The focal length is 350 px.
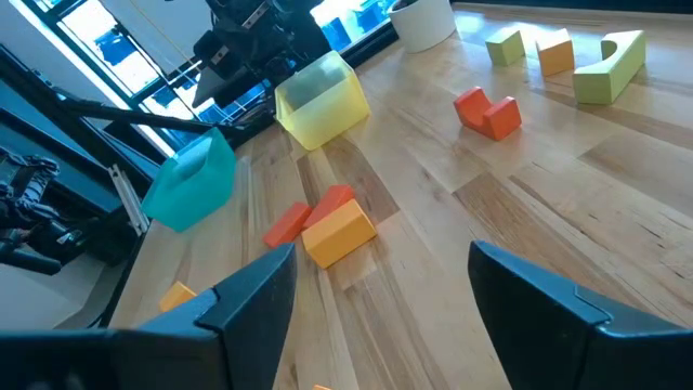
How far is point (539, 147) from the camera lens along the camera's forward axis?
0.300m

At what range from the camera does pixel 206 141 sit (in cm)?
63.4

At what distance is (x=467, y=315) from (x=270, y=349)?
0.586ft

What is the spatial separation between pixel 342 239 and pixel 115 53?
146.27 inches

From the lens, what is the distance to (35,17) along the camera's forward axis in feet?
8.605

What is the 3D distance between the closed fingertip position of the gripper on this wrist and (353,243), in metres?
0.213

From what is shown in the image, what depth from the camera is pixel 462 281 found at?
24.7 cm

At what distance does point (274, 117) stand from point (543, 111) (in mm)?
521

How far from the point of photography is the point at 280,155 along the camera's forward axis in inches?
22.74

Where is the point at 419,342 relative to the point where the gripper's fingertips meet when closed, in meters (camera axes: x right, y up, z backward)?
(0.034, -0.078, -0.122)

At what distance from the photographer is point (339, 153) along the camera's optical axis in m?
0.479

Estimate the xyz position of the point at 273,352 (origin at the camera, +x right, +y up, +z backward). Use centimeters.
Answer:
(-1.9, -3.8, -8.5)

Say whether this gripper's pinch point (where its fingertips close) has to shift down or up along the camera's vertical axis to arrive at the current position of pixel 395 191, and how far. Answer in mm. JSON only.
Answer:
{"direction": "up", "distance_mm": 23}

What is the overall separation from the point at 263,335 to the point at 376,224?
26.2cm

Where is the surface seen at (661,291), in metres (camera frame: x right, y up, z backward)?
(0.163, -0.051, -0.184)

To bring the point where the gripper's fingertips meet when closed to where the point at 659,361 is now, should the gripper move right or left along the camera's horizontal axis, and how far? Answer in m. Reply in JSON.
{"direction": "right", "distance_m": 0.031}

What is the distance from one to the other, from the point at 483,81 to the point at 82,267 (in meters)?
3.517

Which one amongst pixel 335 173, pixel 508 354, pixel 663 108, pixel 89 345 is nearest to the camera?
pixel 89 345

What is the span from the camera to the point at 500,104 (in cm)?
32.3

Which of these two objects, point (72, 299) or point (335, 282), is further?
point (72, 299)

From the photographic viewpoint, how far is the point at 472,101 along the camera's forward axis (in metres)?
0.353

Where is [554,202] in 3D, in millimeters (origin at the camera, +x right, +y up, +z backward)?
(148, -4, -255)

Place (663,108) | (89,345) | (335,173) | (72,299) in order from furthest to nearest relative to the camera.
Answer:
1. (72,299)
2. (335,173)
3. (663,108)
4. (89,345)

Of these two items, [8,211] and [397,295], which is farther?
[8,211]

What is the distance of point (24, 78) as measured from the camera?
1.856 feet

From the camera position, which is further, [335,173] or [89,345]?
[335,173]

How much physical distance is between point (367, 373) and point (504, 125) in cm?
24.4
